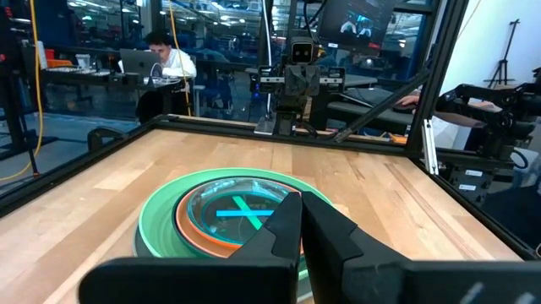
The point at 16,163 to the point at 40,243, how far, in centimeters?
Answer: approximately 250.7 cm
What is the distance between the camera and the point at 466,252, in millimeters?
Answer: approximately 376 mm
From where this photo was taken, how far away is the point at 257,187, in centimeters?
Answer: approximately 41.1 cm
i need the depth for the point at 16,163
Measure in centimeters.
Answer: approximately 211.5 cm
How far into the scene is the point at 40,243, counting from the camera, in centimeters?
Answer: approximately 30.8 cm
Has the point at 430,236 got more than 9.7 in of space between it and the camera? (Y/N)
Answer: Y
